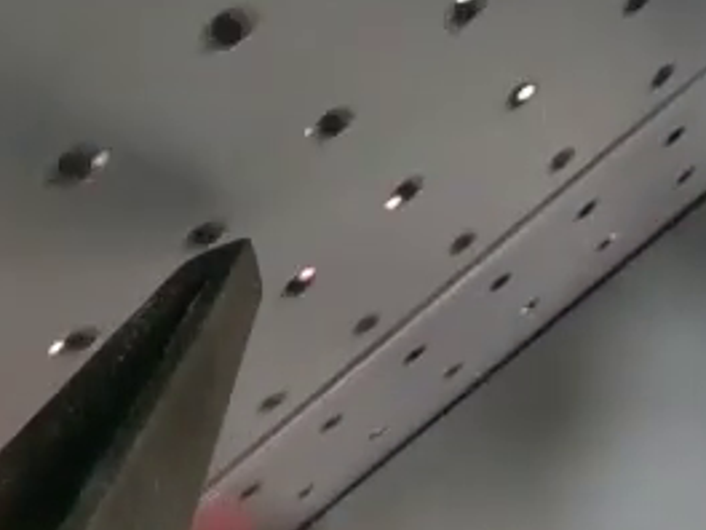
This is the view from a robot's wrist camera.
Taking depth into account, the point at (303, 244) and the point at (332, 493) are 4.1 in apart.
Of the point at (640, 84) and the point at (332, 493), the one nearer the lens is the point at (640, 84).
In camera coordinates, the point at (461, 432) has a depth of 8.8 in.
In the real scene, the point at (640, 84) and the point at (276, 445) are separated by 4.2 in, point to point.
Relative to the camera, the point at (276, 445) sits at a depth of 7.6 in.
